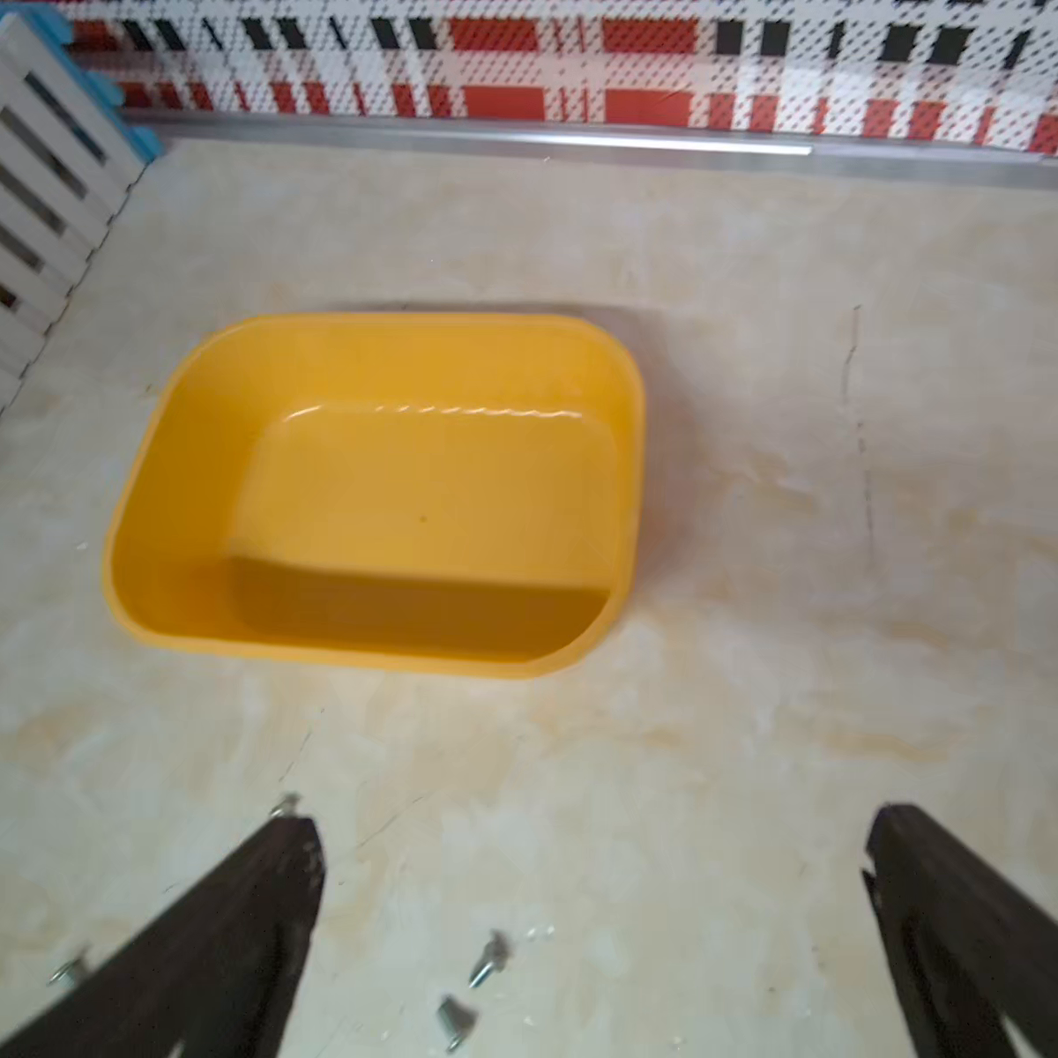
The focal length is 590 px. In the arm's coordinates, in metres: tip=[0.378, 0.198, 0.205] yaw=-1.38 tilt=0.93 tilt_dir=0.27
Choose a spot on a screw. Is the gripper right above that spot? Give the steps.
Screw: at (455, 1016)
Spot straight below the gripper: (635, 846)
Offset right in the picture ≈ -0.078 m
Offset up in the picture ≈ -0.060 m
Picture right, in the arm's axes = (cos(yaw), sin(yaw)) = (cos(-1.38), sin(-1.38)) = (0.190, -0.982)
Picture up, in the arm's axes = (-sin(yaw), cos(yaw)) = (0.982, 0.190)
Move = offset right × picture right + offset up × picture up = -0.078 × (0.190, -0.982) + (-0.060) × (0.982, 0.190) = (-0.074, 0.065) m
Goal = tip + move = (0.378, 0.198) + (-0.074, 0.065) = (0.304, 0.263) m
Length of the move = √((-0.074)² + 0.065²) = 0.098 m
Lined up (within 0.02 m)? 0.098 ≥ 0.02, so no
